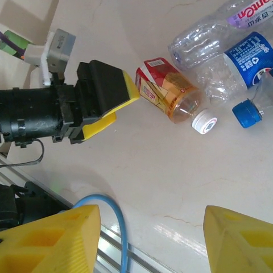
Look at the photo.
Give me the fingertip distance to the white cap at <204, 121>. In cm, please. about 20.8 cm
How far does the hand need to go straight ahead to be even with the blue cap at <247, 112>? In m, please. about 0.174 m
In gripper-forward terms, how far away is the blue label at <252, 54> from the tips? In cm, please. about 19.8 cm
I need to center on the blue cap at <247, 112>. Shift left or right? right
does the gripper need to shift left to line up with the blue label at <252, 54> nope
